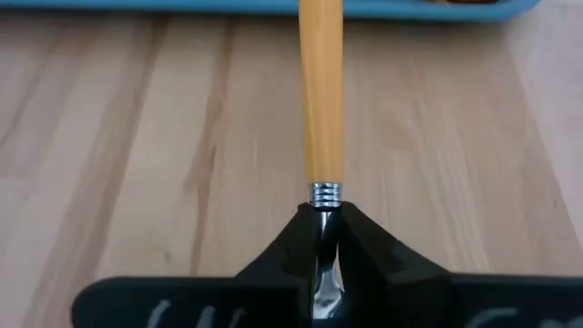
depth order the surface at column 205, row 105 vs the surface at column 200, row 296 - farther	The surface at column 205, row 105
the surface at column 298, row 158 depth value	0.157m
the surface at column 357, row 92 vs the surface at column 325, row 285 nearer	The surface at column 325, row 285
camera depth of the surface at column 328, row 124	0.103m
